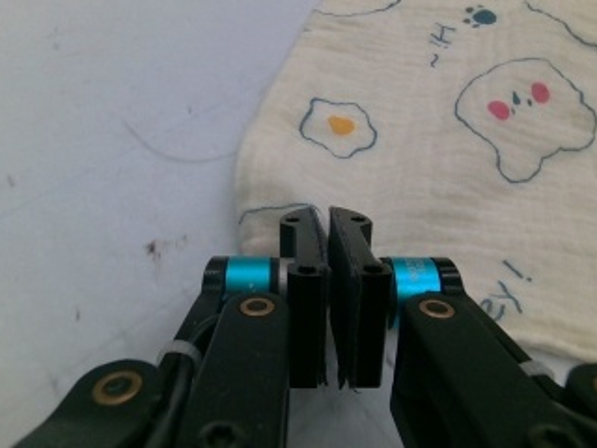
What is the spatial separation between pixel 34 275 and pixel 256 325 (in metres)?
0.087

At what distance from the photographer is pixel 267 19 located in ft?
0.606

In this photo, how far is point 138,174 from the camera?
0.449ft

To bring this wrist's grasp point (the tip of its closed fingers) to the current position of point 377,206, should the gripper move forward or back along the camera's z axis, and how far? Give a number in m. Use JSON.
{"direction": "forward", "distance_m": 0.021}

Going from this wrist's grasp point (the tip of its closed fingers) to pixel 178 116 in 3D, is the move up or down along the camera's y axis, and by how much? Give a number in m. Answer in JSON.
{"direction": "up", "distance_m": 0.048}

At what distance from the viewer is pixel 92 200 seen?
0.428ft

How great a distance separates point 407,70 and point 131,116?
0.113 meters

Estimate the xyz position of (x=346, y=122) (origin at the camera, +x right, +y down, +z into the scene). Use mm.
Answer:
(18, -38, 154)

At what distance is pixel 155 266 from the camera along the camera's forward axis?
12.0 centimetres

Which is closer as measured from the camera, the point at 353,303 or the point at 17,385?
the point at 353,303

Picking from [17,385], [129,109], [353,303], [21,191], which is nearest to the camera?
[353,303]

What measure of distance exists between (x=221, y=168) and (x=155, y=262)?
0.040 meters

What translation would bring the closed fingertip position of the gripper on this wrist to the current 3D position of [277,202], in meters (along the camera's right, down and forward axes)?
(-0.011, -0.014, 0.003)

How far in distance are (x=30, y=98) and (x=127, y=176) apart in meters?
0.059

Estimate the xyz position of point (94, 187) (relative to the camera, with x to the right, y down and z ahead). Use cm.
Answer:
(-6.9, -1.2, 13.3)

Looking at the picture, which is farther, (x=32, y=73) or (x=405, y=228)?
(x=32, y=73)

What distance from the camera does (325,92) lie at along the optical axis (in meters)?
0.162

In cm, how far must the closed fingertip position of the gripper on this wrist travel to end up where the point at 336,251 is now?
2.4

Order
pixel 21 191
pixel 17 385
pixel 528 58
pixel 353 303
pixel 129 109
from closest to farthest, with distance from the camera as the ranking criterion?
pixel 353 303, pixel 17 385, pixel 21 191, pixel 129 109, pixel 528 58

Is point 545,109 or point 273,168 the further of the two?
point 545,109

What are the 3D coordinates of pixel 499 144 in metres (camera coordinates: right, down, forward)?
(0.074, -0.029, 0.152)

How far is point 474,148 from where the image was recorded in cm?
15.0

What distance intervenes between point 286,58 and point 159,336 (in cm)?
12.3

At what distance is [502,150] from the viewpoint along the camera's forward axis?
5.94 inches

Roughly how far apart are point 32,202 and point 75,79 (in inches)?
2.35

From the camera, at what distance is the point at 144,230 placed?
0.413 ft

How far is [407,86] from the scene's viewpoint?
166 millimetres
